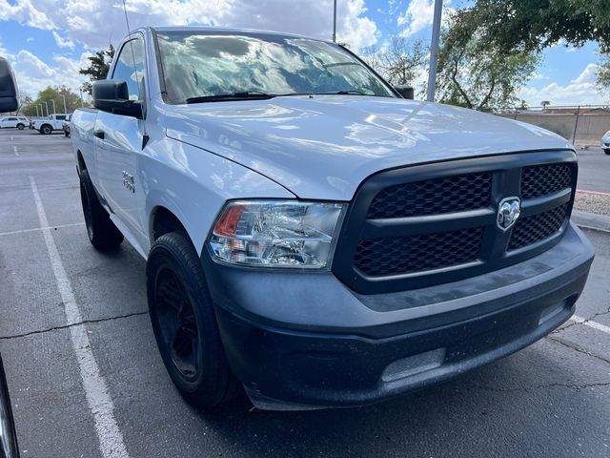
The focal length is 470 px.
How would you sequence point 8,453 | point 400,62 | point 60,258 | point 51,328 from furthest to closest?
point 400,62 → point 60,258 → point 51,328 → point 8,453

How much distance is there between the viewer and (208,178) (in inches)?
78.7

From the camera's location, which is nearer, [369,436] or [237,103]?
[369,436]

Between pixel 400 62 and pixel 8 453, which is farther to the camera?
pixel 400 62

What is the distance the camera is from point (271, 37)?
11.6 feet

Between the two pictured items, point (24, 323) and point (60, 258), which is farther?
point (60, 258)

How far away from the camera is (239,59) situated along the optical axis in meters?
3.13

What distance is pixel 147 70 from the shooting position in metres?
2.99

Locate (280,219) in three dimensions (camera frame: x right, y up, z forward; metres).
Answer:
(-0.09, 0.03, 1.74)

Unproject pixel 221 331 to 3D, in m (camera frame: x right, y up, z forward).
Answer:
(-0.33, -0.41, 1.85)

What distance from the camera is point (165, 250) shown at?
222 centimetres

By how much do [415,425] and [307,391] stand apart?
0.89m

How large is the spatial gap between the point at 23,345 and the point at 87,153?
84.9 inches

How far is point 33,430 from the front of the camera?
2.27 meters

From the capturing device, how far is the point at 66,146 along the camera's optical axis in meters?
25.6

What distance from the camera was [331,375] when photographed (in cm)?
170

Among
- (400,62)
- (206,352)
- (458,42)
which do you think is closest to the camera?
(206,352)

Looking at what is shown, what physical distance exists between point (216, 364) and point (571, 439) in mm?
1734

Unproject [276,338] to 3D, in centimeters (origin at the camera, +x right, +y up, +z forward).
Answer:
(-10, -39, 165)

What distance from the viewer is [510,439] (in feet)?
7.34

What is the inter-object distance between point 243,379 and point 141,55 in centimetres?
246

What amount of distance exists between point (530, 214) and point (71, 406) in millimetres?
2491

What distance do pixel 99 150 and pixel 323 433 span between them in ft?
9.79
